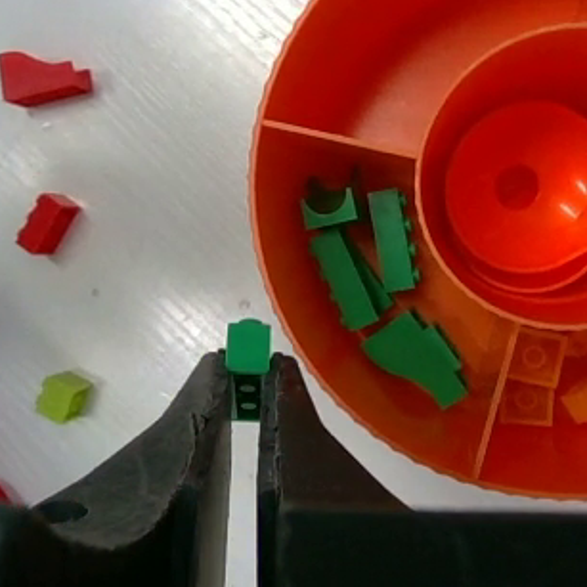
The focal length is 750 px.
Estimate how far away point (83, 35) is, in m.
0.30
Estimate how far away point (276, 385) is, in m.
0.12
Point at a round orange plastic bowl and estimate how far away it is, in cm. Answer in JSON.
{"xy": [561, 43], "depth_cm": 15.6}
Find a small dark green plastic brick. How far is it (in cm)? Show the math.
Pixel: (412, 350)
Endpoints: (381, 329), (467, 387)
Apparent size = sqrt((467 - 381)^2 + (387 - 329)^2) = 104 px
Actual size ≈ 3.1 cm
Distance from the camera = focal length * actual size / apparent size = 750 * 3.1 / 104 = 22.4 cm
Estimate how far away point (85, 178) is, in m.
0.31
